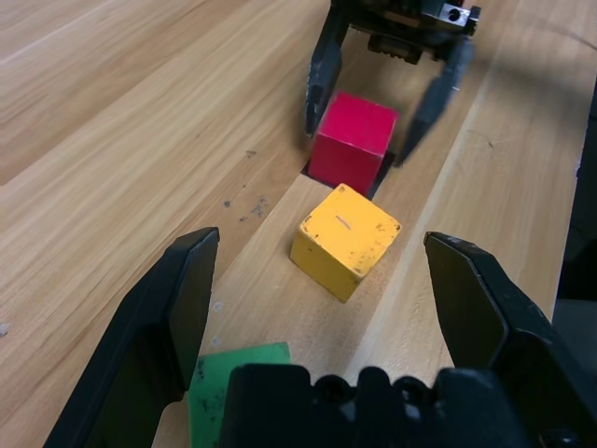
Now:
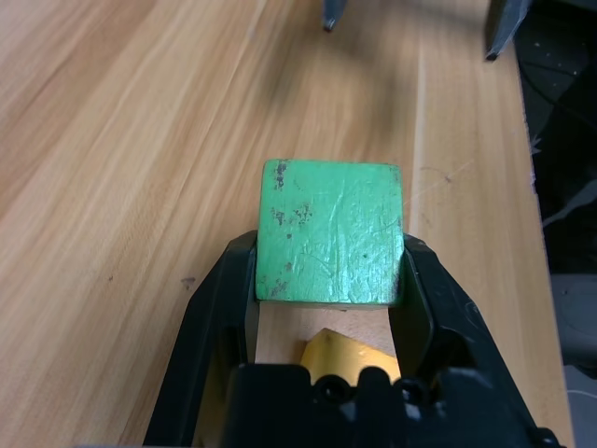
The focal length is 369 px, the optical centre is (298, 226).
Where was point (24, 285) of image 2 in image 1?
[140, 124]
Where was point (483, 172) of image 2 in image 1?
[528, 148]
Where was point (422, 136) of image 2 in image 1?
[477, 109]
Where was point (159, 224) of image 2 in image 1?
[242, 113]
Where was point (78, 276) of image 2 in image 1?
[176, 129]
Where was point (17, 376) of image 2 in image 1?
[121, 174]
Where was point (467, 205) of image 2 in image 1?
[502, 167]
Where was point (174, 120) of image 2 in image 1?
[273, 52]
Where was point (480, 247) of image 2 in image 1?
[504, 200]
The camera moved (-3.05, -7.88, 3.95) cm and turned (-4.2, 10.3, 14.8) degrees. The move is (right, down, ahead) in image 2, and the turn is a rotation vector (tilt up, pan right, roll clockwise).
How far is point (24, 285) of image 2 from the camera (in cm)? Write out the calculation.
Match in image 1: (140, 124)
Lens distortion: small
With the camera's turn undone = (140, 124) rotated by (4.2, -10.3, -14.8) degrees = (22, 141)
Shift in y = 141 - 285 = -144 px
Pixels from centre = 141 - 226 = -85 px
Depth = (focal length × move down - pixels from centre × move ahead) / shift = (369 × (-7.88) - (-85) × 3.95) / (-144) = (-2907.72 - (-335.75)) / (-144) = -2571.97 / (-144) = 17.9 cm
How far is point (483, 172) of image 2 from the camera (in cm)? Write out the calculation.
Match in image 1: (528, 148)
Lens distortion: small
With the camera's turn undone = (528, 148) rotated by (4.2, -10.3, -14.8) degrees = (421, 82)
Shift in y = 82 - 172 = -90 px
Pixels from centre = 82 - 226 = -144 px
Depth = (focal length × move down - pixels from centre × move ahead) / shift = (369 × (-7.88) - (-144) × 3.95) / (-90) = (-2907.72 - (-568.8)) / (-90) = -2338.92 / (-90) = 26.0 cm
